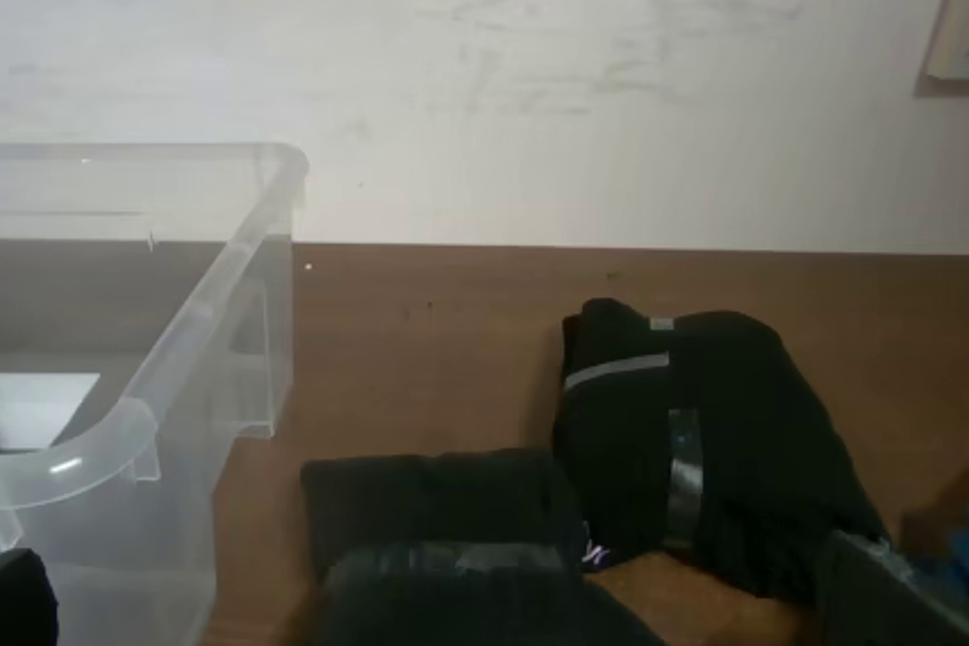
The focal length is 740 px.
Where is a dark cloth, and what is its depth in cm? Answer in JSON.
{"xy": [458, 499], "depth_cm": 30.8}
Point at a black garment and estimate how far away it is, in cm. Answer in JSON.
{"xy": [781, 494], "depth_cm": 29.2}
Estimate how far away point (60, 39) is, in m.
0.569
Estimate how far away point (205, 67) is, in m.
0.571
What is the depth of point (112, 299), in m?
0.457
